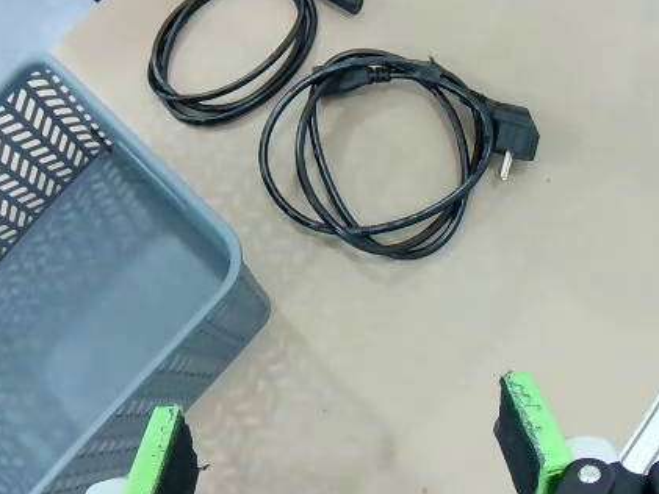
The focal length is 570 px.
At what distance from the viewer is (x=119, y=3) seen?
49.0cm

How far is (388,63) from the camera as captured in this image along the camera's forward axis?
408 mm

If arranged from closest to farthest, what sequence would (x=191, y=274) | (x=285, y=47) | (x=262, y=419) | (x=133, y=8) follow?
(x=262, y=419), (x=191, y=274), (x=285, y=47), (x=133, y=8)

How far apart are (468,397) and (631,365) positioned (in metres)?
0.121

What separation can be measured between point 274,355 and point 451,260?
140 millimetres

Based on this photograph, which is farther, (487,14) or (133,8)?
(133,8)

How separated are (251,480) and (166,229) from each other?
19.4 centimetres

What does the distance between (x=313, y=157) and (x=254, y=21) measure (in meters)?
0.146

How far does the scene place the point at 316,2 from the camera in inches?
18.22

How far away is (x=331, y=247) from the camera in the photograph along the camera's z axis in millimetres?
402

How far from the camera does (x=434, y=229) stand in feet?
1.281

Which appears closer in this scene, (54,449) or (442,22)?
(54,449)

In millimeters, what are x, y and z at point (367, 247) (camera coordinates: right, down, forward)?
(25, 1, 379)

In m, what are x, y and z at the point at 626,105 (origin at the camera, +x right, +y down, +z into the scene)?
(0.242, -0.114, 0.408)

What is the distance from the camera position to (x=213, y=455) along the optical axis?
0.372 meters

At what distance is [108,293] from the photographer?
40.9 centimetres

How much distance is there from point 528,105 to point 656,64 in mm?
134

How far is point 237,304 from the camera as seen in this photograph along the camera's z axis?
300mm

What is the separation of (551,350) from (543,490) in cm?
29.4

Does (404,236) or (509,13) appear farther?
(509,13)

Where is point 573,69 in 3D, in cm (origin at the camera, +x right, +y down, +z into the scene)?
(20.1, -14.5, 42.1)

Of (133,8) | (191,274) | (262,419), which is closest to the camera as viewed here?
(262,419)

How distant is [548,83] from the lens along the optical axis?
0.420 metres
